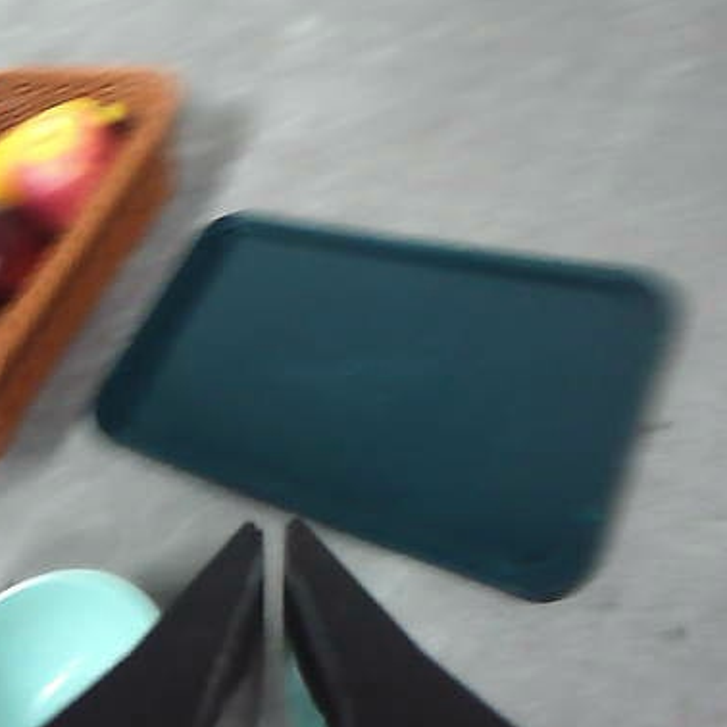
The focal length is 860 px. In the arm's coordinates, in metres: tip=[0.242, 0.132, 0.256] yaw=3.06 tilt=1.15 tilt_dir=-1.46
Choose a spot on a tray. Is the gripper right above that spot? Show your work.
Tray: pixel (408, 393)
Spot straight below the gripper: below the image
Error right in the image ~ -0.021 m
Error up in the image ~ 0.196 m
Image right, in the arm's axes = (cos(yaw), sin(yaw)) = (cos(3.06), sin(3.06)) = (-0.997, 0.082)
Image up, in the arm's axes = (-sin(yaw), cos(yaw)) = (-0.082, -0.997)
Move = error right * image right + error up * image up = -0.021 * (-0.997, 0.082) + 0.196 * (-0.082, -0.997) = (0.005, -0.197) m
New position = tip + move = (0.242, 0.132) + (0.005, -0.197) = (0.247, -0.065) m
Length of the move = sqrt(0.005**2 + (-0.197)**2) = 0.197 m
Lined up (within 0.02 m)? 0.197 >= 0.02, so no
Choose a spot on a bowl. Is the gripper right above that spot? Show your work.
Bowl: pixel (14, 672)
Spot straight below the gripper: below the image
Error right in the image ~ -0.204 m
Error up in the image ~ 0.086 m
Image right, in the arm's axes = (cos(yaw), sin(yaw)) = (cos(3.06), sin(3.06)) = (-0.997, 0.082)
Image up, in the arm's axes = (-sin(yaw), cos(yaw)) = (-0.082, -0.997)
Move = error right * image right + error up * image up = -0.204 * (-0.997, 0.082) + 0.086 * (-0.082, -0.997) = (0.196, -0.102) m
New position = tip + move = (0.242, 0.132) + (0.196, -0.102) = (0.438, 0.030) m
Length of the move = sqrt(0.196**2 + (-0.102)**2) = 0.221 m
Lined up (within 0.02 m)? 0.221 >= 0.02, so no
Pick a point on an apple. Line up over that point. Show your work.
Apple: pixel (66, 175)
Spot straight below the gripper: below the image
Error right in the image ~ -0.193 m
Error up in the image ~ 0.362 m
Image right, in the arm's axes = (cos(yaw), sin(yaw)) = (cos(3.06), sin(3.06)) = (-0.997, 0.082)
Image up, in the arm's axes = (-sin(yaw), cos(yaw)) = (-0.082, -0.997)
Move = error right * image right + error up * image up = -0.193 * (-0.997, 0.082) + 0.362 * (-0.082, -0.997) = (0.163, -0.377) m
New position = tip + move = (0.242, 0.132) + (0.163, -0.377) = (0.405, -0.245) m
Length of the move = sqrt(0.163**2 + (-0.377)**2) = 0.411 m
Already lined up (within 0.02 m)? 0.411 >= 0.02, so no
